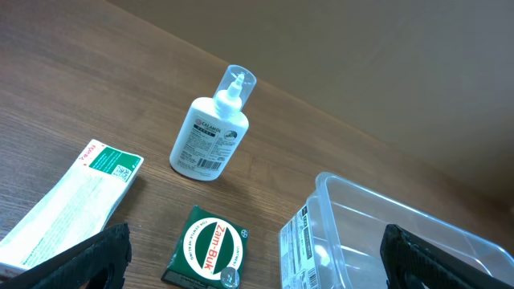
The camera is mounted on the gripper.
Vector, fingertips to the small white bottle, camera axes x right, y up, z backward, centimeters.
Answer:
[-4.3, 5.2, -16.4]
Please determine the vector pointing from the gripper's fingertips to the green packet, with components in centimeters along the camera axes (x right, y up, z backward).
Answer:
[-4.1, -5.5, -13.6]
